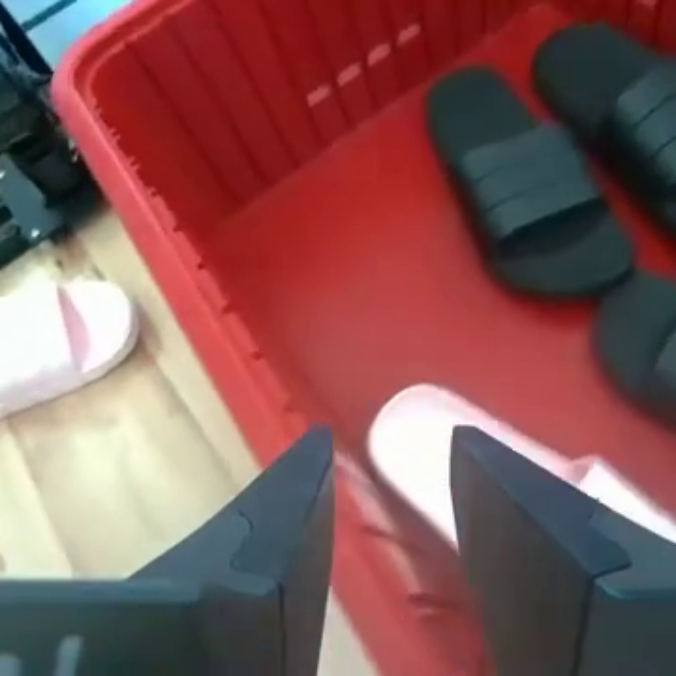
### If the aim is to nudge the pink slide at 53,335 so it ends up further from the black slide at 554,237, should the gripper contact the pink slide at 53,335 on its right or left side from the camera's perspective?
right

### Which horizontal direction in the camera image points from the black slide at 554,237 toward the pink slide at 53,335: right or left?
left

